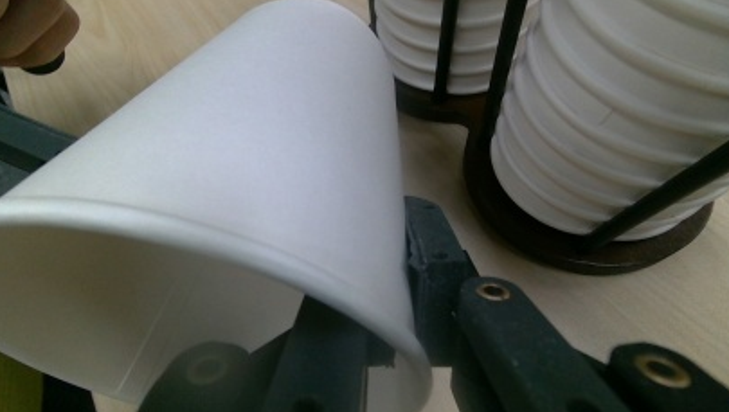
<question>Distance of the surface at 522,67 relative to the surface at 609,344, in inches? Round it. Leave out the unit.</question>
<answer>5</answer>
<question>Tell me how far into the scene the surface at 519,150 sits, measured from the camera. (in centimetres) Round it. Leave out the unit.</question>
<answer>16</answer>
